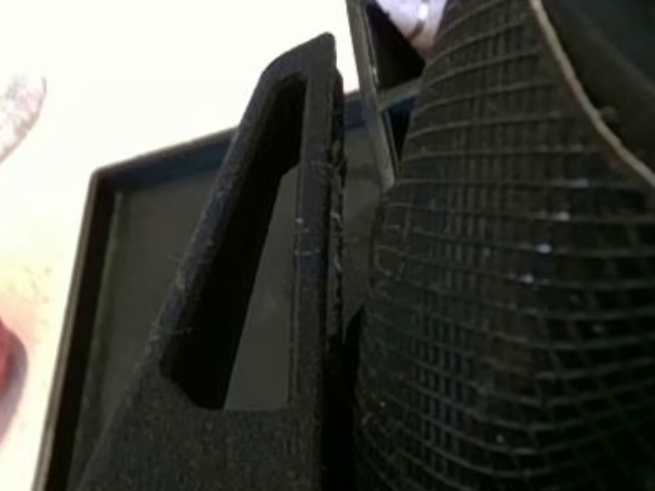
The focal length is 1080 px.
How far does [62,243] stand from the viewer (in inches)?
20.00

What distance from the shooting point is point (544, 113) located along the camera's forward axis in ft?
0.19

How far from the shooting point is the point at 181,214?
1.536 feet

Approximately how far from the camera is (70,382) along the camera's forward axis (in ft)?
1.47

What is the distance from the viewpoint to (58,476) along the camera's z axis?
0.43 meters

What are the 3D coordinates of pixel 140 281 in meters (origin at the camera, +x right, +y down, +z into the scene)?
(-0.080, 0.014, 0.464)

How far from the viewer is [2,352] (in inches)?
18.53

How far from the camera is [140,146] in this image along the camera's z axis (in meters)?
0.51

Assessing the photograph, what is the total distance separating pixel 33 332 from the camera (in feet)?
1.61

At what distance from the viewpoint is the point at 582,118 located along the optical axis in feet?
0.18

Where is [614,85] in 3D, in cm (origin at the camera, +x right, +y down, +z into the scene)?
(1.4, -0.8, 5.3)

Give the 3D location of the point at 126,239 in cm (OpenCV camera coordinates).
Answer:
(-8.8, -0.3, 47.8)
